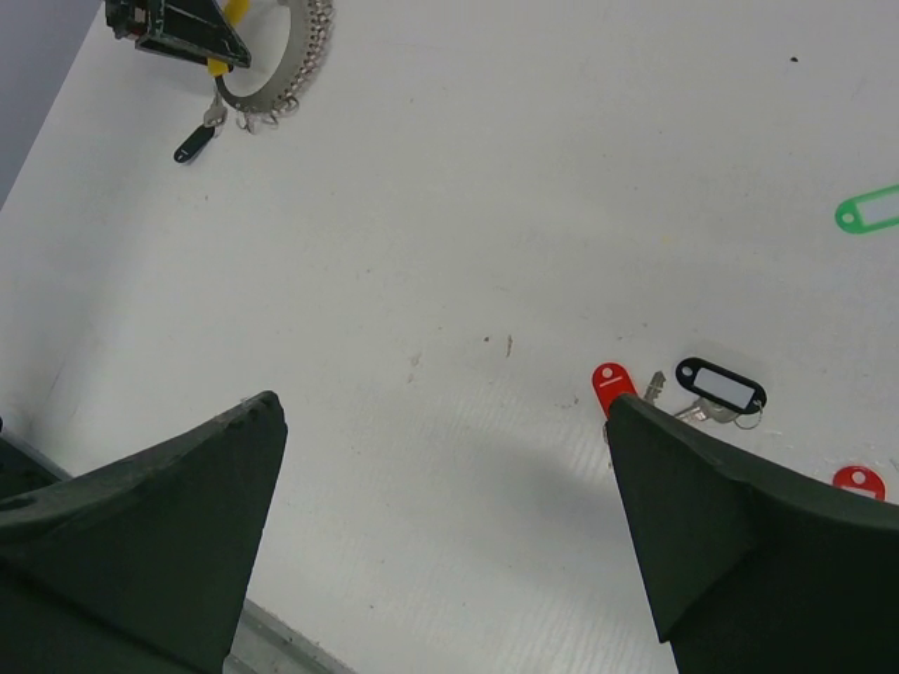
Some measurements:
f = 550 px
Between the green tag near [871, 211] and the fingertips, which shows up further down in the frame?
the fingertips
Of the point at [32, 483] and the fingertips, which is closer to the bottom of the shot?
the point at [32, 483]
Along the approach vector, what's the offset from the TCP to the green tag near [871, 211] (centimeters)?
roughly 17.1 centimetres
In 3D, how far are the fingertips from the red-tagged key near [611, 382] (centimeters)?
roughly 20.9 centimetres
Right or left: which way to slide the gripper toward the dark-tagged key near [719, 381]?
right
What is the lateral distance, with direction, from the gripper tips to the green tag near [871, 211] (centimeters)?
right 23.9 centimetres
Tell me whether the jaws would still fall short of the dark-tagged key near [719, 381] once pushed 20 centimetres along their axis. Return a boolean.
false
